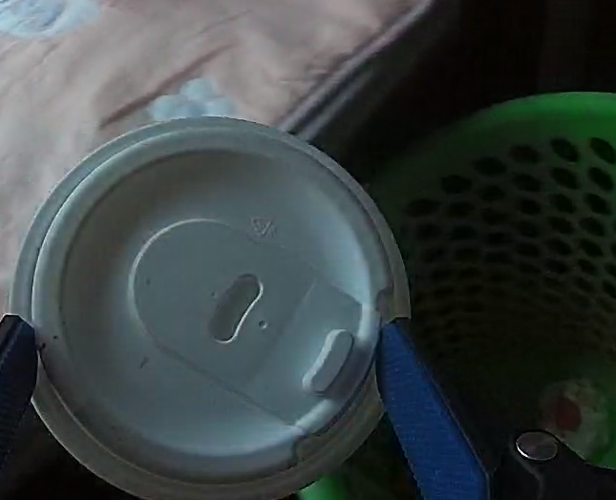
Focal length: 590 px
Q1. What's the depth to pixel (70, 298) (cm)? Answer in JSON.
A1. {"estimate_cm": 11.3}

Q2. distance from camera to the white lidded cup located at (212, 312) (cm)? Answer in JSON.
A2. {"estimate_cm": 11.9}

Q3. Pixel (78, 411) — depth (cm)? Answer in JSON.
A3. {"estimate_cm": 10.9}

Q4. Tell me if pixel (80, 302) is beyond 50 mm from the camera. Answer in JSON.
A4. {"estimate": true}

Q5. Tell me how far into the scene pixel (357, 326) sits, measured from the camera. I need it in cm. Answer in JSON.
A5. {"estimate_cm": 12.3}

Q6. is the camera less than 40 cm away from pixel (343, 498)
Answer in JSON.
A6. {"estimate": true}

